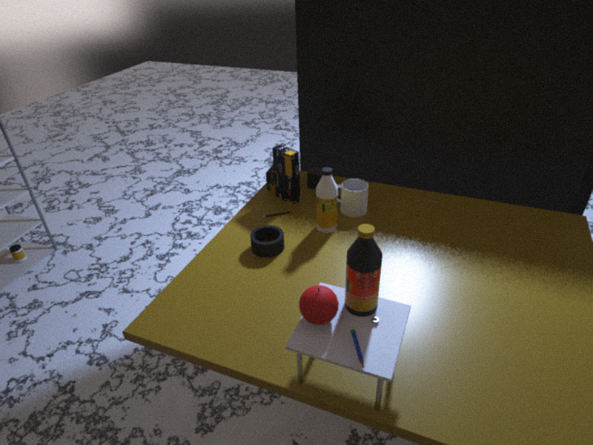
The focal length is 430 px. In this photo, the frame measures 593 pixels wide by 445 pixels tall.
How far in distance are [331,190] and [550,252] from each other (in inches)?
25.32

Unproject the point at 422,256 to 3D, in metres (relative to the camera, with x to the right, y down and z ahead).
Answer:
(0.360, 0.096, 1.210)

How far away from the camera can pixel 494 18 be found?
135.7 cm

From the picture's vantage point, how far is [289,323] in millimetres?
1015

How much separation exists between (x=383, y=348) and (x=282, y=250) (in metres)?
0.518

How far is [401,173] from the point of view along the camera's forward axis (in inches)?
69.53

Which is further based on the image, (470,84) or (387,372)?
(470,84)

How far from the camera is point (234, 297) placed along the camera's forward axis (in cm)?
109.5

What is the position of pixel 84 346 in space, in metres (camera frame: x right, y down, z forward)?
(-0.991, 0.581, 1.991)

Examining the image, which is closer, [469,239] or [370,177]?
[469,239]

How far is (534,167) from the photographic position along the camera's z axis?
1.549 metres

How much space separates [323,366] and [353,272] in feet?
0.800

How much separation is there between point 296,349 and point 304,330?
0.160 feet

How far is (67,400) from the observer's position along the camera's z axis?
5.764 ft

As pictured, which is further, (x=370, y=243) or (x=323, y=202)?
(x=323, y=202)

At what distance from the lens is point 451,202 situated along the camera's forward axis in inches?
56.99

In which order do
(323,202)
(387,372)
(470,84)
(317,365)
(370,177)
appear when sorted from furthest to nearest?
(370,177) → (470,84) → (323,202) → (317,365) → (387,372)

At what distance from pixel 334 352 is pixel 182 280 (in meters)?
0.537

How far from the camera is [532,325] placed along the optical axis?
985 millimetres

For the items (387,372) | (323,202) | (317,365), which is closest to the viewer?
(387,372)

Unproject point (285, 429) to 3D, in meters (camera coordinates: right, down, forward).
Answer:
(-0.044, 0.789, 1.625)

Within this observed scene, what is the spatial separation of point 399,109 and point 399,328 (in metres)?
1.041

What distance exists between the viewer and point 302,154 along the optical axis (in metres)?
1.902
